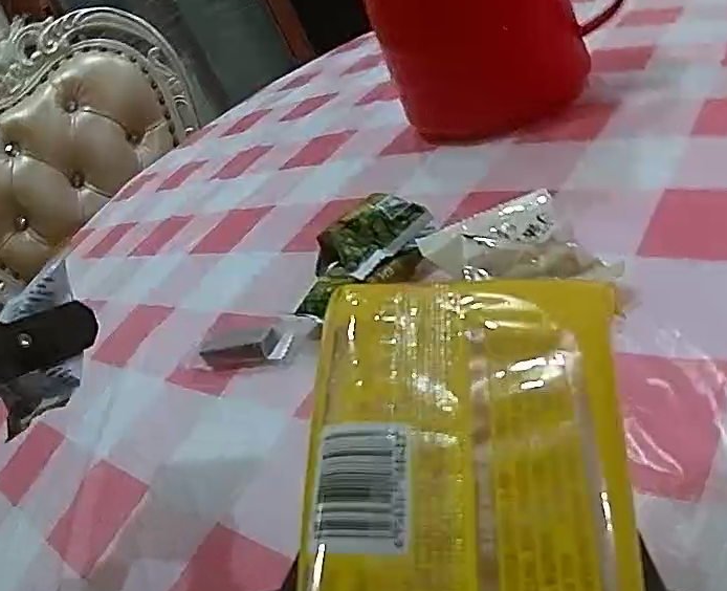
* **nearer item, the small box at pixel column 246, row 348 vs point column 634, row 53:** small box at pixel column 246, row 348
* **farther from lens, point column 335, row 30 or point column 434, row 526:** point column 335, row 30
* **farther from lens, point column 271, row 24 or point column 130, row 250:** point column 271, row 24
